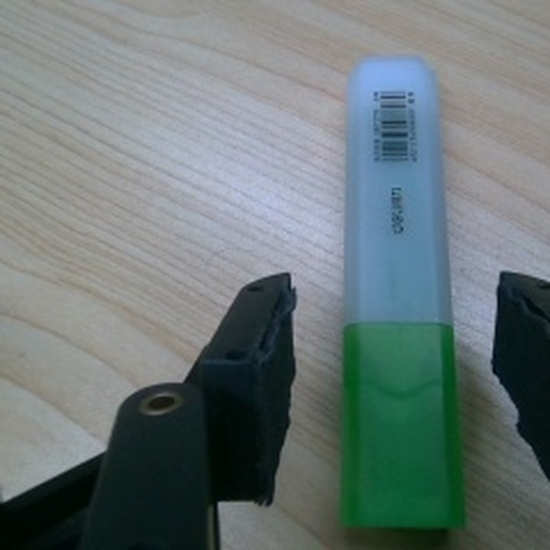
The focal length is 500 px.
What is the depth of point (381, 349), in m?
0.104
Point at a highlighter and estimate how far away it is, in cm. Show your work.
Pixel: (397, 299)
Edges: (344, 293), (450, 293)
Span in pixels = 450 - 344 = 106 px
Real span ≈ 2.3 cm
Distance = focal length · real span / span in pixels = 500 · 2.3 / 106 = 10.8 cm
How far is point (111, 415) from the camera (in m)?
0.115
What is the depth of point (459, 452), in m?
0.098
